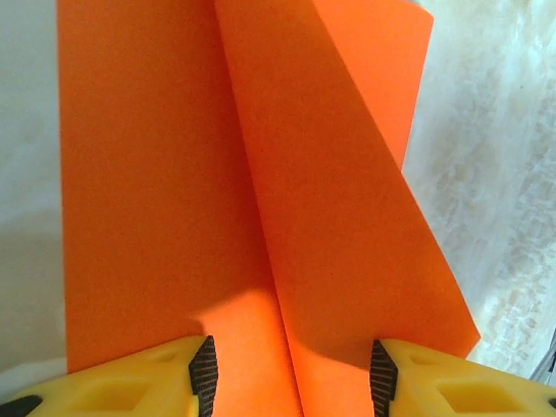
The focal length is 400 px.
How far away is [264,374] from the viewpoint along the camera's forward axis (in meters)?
0.110

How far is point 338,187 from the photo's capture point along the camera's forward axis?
8.7 centimetres

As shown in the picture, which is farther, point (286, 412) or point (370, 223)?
point (286, 412)

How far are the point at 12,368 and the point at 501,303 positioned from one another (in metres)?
0.296

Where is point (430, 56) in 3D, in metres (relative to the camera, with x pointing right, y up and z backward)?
(0.050, 0.049, -0.129)

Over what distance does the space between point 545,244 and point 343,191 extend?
0.324 m

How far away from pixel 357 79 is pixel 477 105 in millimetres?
88

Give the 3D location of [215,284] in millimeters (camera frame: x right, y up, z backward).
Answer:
(-14, -17, -90)

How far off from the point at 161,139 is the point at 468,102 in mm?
131

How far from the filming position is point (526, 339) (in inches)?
15.36

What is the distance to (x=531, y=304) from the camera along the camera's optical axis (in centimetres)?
35.5

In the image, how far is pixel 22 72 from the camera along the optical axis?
5.7 cm

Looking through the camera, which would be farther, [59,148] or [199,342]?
[199,342]

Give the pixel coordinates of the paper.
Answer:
(164, 166)

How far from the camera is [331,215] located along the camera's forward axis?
0.088 metres

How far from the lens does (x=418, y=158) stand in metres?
0.141

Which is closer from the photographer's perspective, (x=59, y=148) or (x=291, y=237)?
(x=59, y=148)

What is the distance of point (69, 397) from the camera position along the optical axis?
2.54 inches
